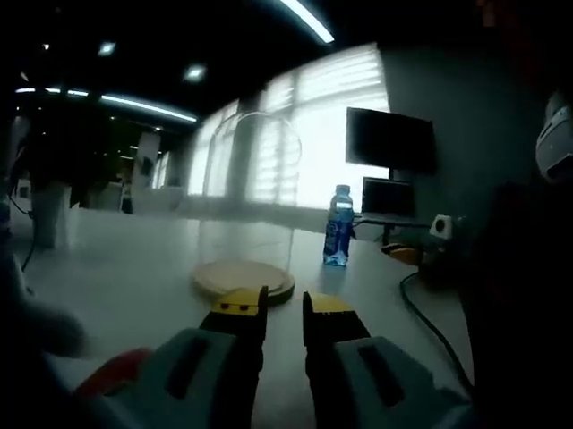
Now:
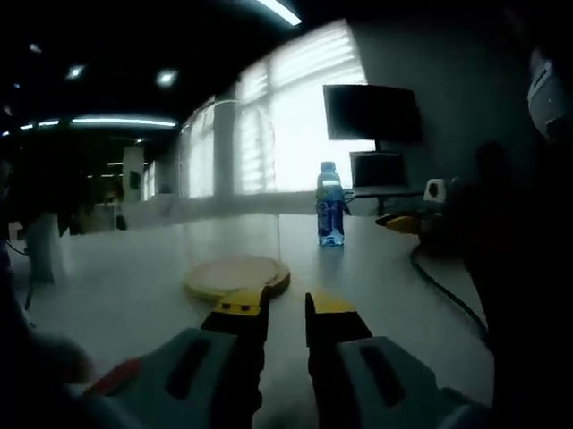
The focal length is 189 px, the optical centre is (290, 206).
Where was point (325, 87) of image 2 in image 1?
[349, 109]
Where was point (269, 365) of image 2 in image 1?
[268, 365]
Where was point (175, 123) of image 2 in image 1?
[195, 119]
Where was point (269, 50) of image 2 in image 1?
[298, 63]
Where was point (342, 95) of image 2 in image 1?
[364, 119]
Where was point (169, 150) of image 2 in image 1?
[185, 144]
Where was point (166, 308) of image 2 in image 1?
[170, 299]
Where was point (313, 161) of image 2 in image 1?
[328, 180]
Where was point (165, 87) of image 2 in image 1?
[192, 81]
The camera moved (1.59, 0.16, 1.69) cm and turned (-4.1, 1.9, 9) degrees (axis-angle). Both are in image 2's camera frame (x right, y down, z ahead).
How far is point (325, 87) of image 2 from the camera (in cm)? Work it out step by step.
In image 1: (349, 109)
Lens distortion: too large to triangulate
Depth ≈ 100.9 cm
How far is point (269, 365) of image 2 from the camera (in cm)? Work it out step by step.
In image 1: (268, 365)
Lens distortion: too large to triangulate
Depth ≈ 11.5 cm
